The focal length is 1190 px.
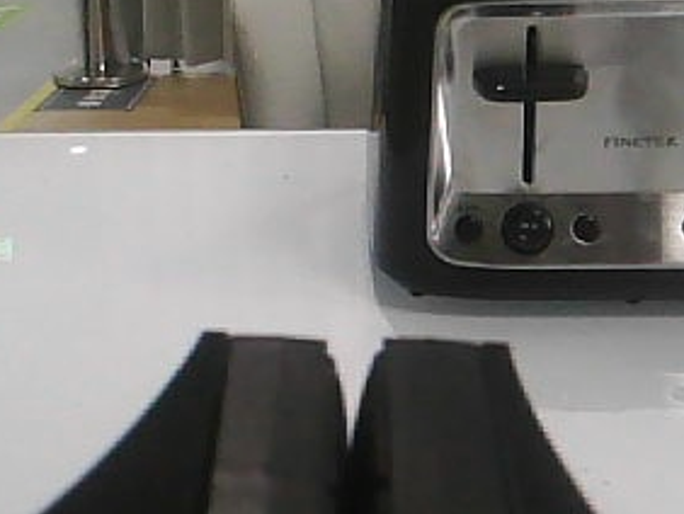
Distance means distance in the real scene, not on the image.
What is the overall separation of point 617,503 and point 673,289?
17.7 cm

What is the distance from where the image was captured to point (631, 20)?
568 millimetres

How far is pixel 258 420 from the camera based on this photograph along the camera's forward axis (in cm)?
10.2

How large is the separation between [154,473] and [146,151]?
814 mm

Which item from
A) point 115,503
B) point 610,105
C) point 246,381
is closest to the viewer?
point 115,503

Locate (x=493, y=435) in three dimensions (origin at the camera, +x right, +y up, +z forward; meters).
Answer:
(0.012, -0.014, 0.098)

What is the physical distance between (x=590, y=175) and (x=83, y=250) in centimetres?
30.5

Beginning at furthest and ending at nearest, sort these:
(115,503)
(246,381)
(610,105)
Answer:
(610,105) → (246,381) → (115,503)

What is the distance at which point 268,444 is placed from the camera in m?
0.10

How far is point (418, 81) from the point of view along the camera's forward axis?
0.58 meters

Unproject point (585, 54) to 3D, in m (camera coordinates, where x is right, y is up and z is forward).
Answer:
(0.119, 0.099, 0.575)

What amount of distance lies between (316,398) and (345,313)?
52.2cm

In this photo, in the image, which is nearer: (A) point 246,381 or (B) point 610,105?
(A) point 246,381

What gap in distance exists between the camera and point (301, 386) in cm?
10.8

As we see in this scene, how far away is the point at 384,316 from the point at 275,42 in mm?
856

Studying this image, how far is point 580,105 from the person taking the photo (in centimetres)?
58.4

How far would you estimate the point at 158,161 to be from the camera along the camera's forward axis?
2.835ft

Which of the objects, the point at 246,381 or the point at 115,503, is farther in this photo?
the point at 246,381

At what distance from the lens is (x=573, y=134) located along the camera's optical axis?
59.0cm

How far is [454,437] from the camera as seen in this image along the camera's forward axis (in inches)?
3.84

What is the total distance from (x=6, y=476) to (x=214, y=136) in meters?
0.46

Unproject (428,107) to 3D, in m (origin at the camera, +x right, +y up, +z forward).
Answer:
(0.043, 0.074, 0.585)
